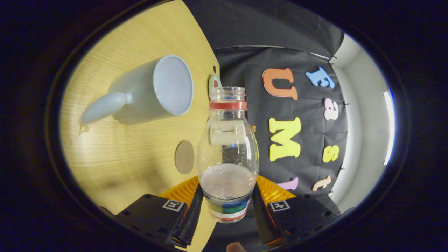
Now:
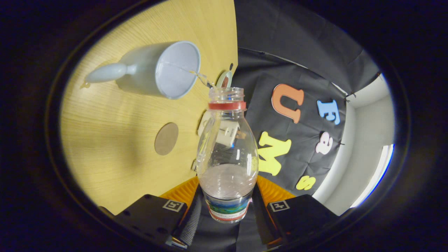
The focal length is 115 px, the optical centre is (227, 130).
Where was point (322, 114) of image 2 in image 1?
[316, 84]
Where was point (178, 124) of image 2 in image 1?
[190, 140]
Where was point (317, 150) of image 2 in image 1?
[327, 118]
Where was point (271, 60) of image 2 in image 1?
[247, 51]
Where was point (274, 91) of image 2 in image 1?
[263, 78]
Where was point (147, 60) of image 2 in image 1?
[137, 84]
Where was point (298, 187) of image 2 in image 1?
[325, 159]
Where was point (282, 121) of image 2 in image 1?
[283, 103]
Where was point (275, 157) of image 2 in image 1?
[290, 139]
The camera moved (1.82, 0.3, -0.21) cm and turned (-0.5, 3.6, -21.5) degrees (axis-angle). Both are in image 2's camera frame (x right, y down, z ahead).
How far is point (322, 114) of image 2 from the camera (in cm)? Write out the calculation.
Match in image 1: (316, 84)
Lens distortion: too large to triangulate
Estimated depth ~ 86.7 cm
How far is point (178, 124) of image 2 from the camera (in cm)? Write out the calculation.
Match in image 1: (190, 140)
Lens distortion: small
Corrected for the turn = (190, 140) rotated by (0.5, -3.6, 21.5) degrees = (181, 123)
Disparity in x = 181 - 178 = 3 px, too small to triangulate
Estimated depth ~ 34.8 cm
